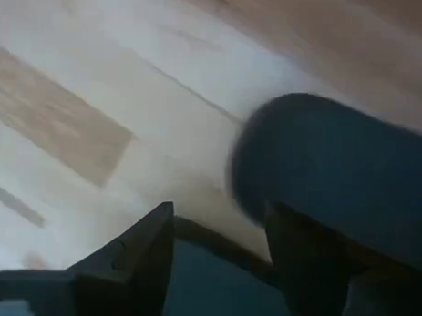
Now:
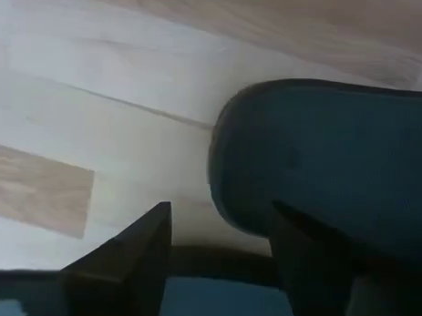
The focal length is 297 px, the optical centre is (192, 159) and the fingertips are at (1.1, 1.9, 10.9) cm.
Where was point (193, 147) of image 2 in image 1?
[221, 136]
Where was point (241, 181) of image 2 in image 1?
[256, 174]
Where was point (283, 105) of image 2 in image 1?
[307, 117]
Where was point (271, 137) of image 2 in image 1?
[291, 143]
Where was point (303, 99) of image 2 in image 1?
[325, 117]
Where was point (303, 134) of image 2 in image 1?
[320, 147]
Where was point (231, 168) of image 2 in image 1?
[250, 160]
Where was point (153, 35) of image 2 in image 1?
[217, 37]
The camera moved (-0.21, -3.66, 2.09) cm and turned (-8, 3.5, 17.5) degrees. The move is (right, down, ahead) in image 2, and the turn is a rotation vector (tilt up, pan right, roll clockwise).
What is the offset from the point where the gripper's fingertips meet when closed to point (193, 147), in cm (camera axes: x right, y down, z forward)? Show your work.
Same point in image 1: (221, 136)
Lens distortion: small
Corrected for the turn = (221, 136) rotated by (8, -3.5, -17.5) degrees = (189, 89)
Parallax in y = 89 - 147 = -58 px
Pixels from centre = 89 - 159 = -70 px
Depth = (focal length * move down - pixels from centre * move ahead) / parallax = (297 * (-3.66) - (-70) * 2.09) / (-58) = (-1087.02 - (-146.3)) / (-58) = -940.72 / (-58) = 16.2 cm
Right of the camera = (x - centre x) * depth / focal length = (193 - 192) * 16.2 / 297 = 0.1 cm
Down from the camera = (y - centre y) * depth / focal length = (147 - 159) * 16.2 / 297 = -0.7 cm
From the fingertips = (right, down, depth) - fingertips = (0.1, -0.7, 16.2) - (1.1, 1.9, 10.9) = (-1.0, -2.6, 5.3) cm
Between the fingers? no
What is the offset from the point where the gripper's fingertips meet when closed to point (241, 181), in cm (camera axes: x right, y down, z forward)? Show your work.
Same point in image 1: (256, 174)
Lens distortion: small
Corrected for the turn = (256, 174) rotated by (8, -3.5, -17.5) degrees = (233, 116)
Parallax in y = 116 - 181 = -65 px
Pixels from centre = 116 - 159 = -43 px
Depth = (focal length * move down - pixels from centre * move ahead) / parallax = (297 * (-3.66) - (-43) * 2.09) / (-65) = (-1087.02 - (-89.87)) / (-65) = -997.15 / (-65) = 15.3 cm
Right of the camera = (x - centre x) * depth / focal length = (241 - 192) * 15.3 / 297 = 2.5 cm
Down from the camera = (y - centre y) * depth / focal length = (181 - 159) * 15.3 / 297 = 1.1 cm
From the fingertips = (right, down, depth) - fingertips = (2.5, 1.1, 15.3) - (1.1, 1.9, 10.9) = (1.4, -0.8, 4.4) cm
Between the fingers? no
